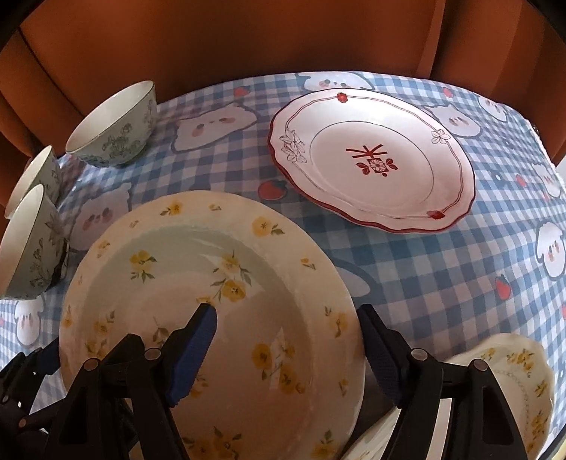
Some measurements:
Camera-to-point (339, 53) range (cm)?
That's 26.6 centimeters.
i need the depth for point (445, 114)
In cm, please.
Roughly 24.9 centimeters.
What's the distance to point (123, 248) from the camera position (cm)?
It's 13.2 centimeters away.
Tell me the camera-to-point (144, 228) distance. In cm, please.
Somewhere near 13.5 centimeters.
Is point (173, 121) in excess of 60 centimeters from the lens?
No.
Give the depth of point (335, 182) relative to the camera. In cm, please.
Roughly 17.5 centimeters.
